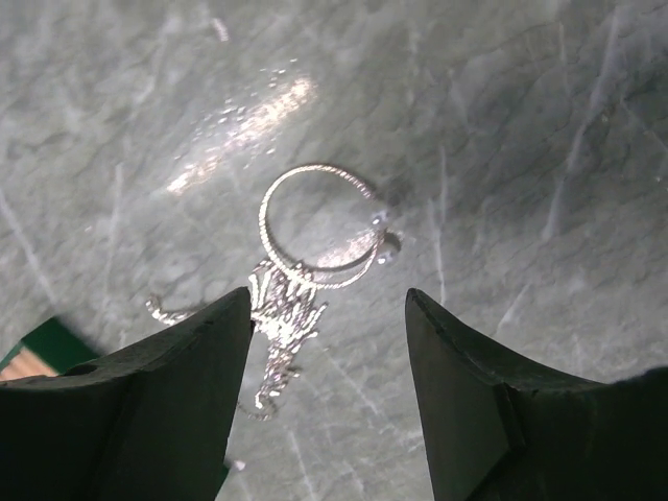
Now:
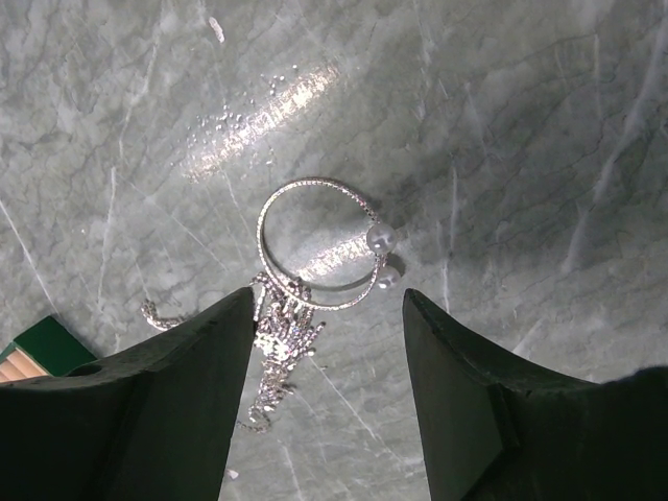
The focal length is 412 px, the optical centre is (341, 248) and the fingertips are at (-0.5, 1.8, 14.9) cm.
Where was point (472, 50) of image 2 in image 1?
[453, 40]
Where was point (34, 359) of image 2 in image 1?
[41, 359]
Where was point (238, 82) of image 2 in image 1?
[240, 78]
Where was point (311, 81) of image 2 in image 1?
[309, 74]
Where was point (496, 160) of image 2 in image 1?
[479, 138]
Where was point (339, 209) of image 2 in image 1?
[338, 191]
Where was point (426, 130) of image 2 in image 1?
[415, 114]
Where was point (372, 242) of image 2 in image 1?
[370, 219]
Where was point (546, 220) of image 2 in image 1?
[527, 191]
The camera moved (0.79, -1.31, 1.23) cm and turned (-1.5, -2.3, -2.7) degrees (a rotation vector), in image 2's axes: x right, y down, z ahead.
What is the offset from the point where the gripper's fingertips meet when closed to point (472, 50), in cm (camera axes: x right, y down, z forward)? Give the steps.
In image 1: (453, 40)
Lens distortion: small
Corrected for the turn = (453, 40) rotated by (1.5, 2.3, 2.7) degrees = (483, 30)
Disparity in y = 30 - 50 = -20 px
Pixels from centre = 30 - 248 = -218 px
Depth = (focal length * move down - pixels from centre * move ahead) / disparity = (412 * (-1.31) - (-218) * 1.23) / (-20) = (-539.72 - (-268.14)) / (-20) = -271.58 / (-20) = 13.6 cm
Right of the camera = (x - centre x) * depth / focal length = (472 - 341) * 13.6 / 412 = 4.3 cm
Down from the camera = (y - centre y) * depth / focal length = (50 - 248) * 13.6 / 412 = -6.5 cm
From the fingertips = (right, down, depth) - fingertips = (4.3, -6.5, 13.6) - (-0.5, 1.8, 14.9) = (4.8, -8.3, -1.3) cm
Would closing now pinch that exact spot? no
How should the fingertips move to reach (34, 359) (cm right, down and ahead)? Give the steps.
In image 1: (41, 359)
Lens distortion: small
Corrected for the turn = (41, 359) rotated by (1.5, 2.3, 2.7) degrees = (63, 331)
Disparity in x = 63 - 34 = 29 px
Pixels from centre = 63 - 341 = -278 px
Depth = (focal length * move right - pixels from centre * move ahead) / disparity = (412 * 0.79 - (-278) * 1.23) / 29 = (325.48 - (-341.94)) / 29 = 667.42 / 29 = 23.0 cm
Right of the camera: about -17.4 cm
Down from the camera: about 6.3 cm
From the fingertips = (right, down, depth) - fingertips = (-17.4, 6.3, 23.0) - (-0.5, 1.8, 14.9) = (-16.9, 4.5, 8.1) cm
Would closing now pinch that exact spot? no
